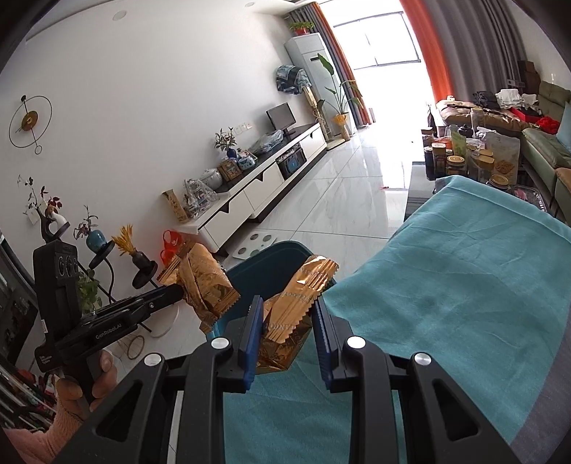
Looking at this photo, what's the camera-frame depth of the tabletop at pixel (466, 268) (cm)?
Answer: 15.0 centimetres.
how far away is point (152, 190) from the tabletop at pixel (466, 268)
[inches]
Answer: 72.4 inches.
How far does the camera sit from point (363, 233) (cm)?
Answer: 132.5 centimetres.
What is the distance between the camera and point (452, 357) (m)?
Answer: 0.106 metres.
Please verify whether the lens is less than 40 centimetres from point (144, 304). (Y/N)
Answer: Y.
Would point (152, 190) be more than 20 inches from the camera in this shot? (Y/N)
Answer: Y.
